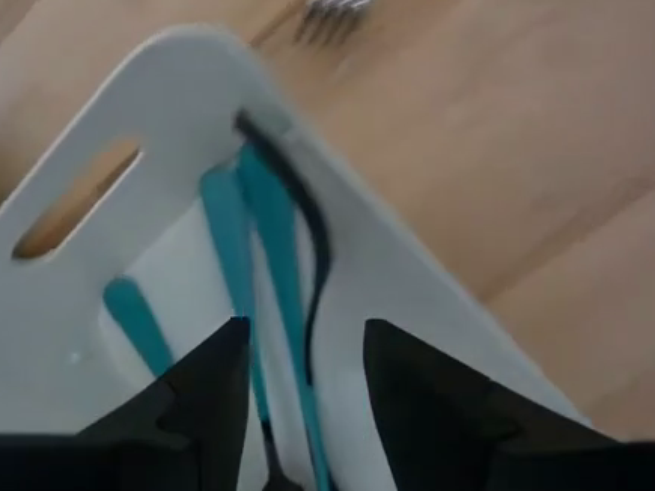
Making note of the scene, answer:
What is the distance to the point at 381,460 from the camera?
18.6 centimetres

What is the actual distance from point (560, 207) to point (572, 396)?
2.61 inches

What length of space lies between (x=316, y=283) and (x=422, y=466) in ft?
0.379

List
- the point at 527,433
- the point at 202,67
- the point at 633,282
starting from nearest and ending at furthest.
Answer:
the point at 527,433 < the point at 202,67 < the point at 633,282

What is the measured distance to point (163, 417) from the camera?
2.32 inches

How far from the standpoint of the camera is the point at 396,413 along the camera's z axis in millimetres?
87

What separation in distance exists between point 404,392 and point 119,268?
0.159 metres

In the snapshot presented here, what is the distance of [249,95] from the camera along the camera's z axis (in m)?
0.143

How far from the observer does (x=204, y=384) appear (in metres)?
0.069

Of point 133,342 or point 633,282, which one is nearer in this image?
point 633,282

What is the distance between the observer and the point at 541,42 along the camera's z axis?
0.184 meters

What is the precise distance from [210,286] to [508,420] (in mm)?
152

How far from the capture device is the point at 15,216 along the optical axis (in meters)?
0.130

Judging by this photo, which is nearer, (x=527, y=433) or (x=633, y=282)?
(x=527, y=433)

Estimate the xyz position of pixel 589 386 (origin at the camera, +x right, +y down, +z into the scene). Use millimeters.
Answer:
(90, 49, 178)

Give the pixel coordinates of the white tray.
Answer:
(71,270)

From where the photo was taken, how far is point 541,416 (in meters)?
0.067

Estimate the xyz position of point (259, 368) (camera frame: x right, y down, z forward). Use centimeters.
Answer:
(-2.7, 4.9, 19.2)
